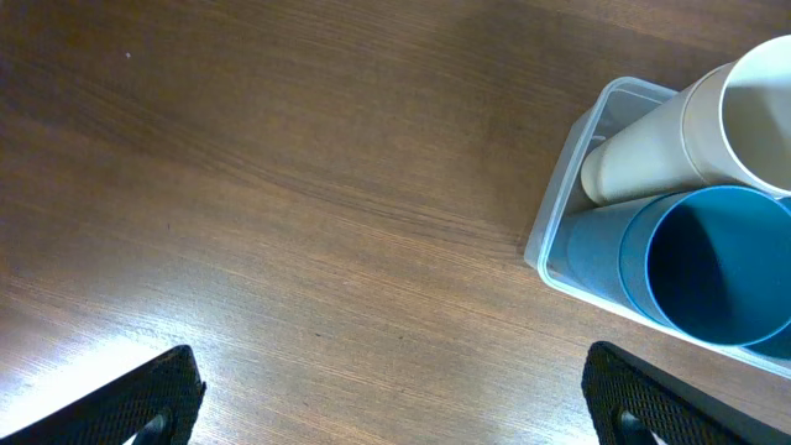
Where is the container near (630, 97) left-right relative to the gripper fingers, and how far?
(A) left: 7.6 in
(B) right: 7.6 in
B

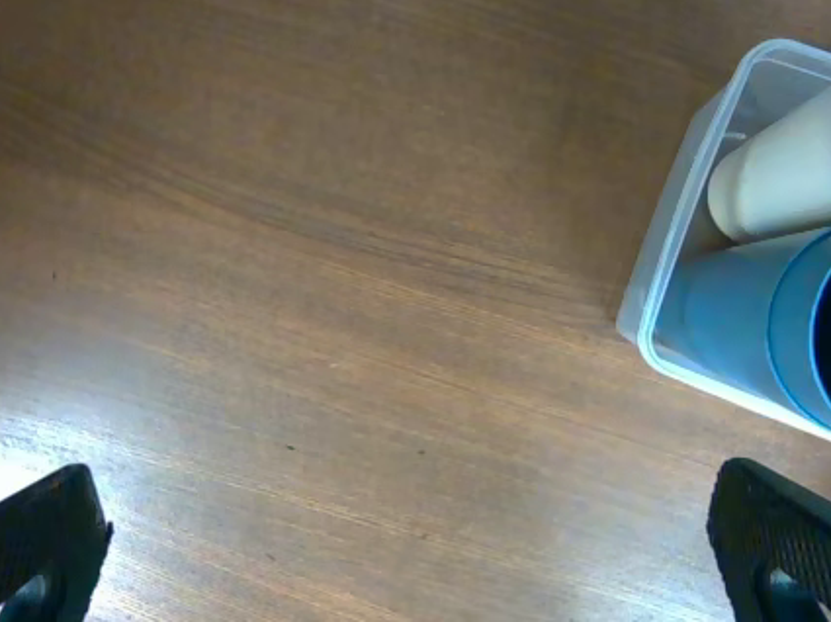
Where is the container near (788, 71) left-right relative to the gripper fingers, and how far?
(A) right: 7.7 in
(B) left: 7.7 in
A

